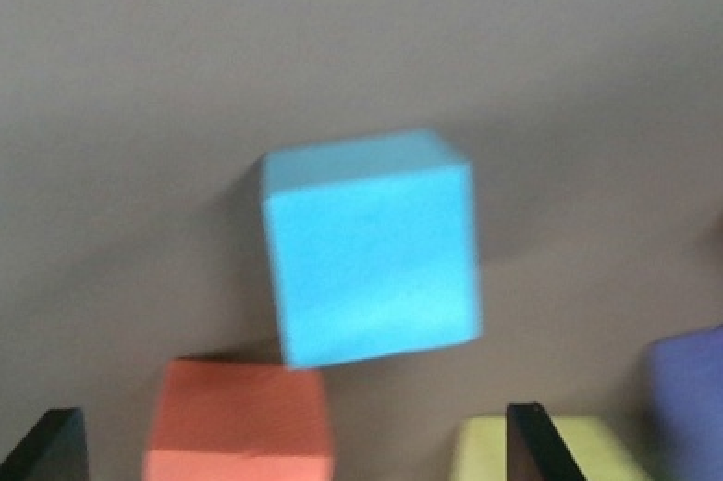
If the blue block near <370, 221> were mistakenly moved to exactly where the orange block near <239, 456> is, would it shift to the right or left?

left

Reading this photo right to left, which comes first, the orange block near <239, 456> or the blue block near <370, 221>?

the blue block

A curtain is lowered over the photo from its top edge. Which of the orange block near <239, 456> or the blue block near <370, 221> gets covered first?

the blue block

